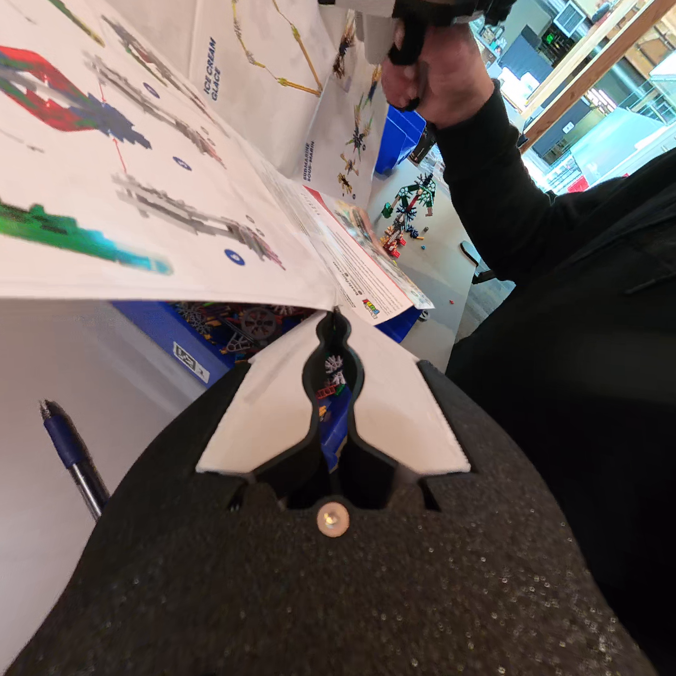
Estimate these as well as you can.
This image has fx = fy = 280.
Work out whether the spot at (483, 307) or the spot at (37, 111) is the more distant one.
The spot at (483, 307).

What's the depth of the spot at (446, 85) in this frame?
0.31 meters.

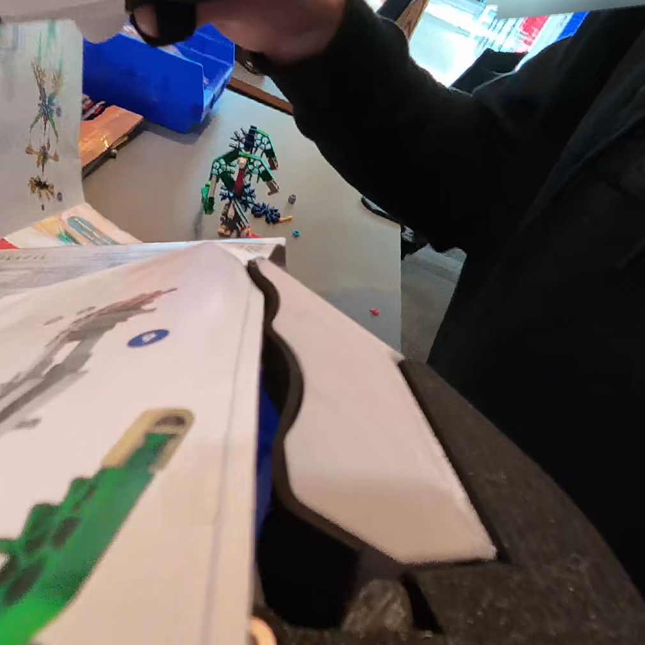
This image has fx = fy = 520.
Work out whether the spot at (185, 325) or the spot at (113, 454) is the more distant one.
The spot at (185, 325).

What's the depth of the spot at (407, 307) in this frame?
2.33 meters.

